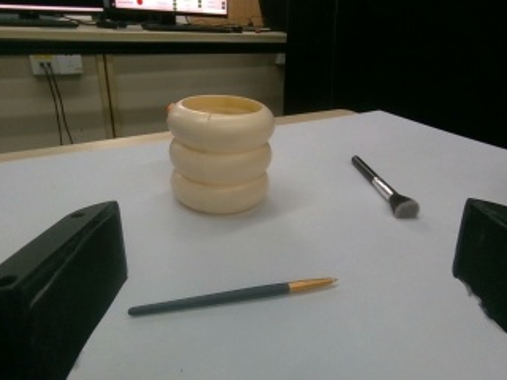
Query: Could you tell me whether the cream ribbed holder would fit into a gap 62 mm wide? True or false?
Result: false
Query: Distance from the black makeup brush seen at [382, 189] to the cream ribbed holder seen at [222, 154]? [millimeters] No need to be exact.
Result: ~200 mm
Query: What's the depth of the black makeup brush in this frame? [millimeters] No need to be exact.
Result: ~398 mm
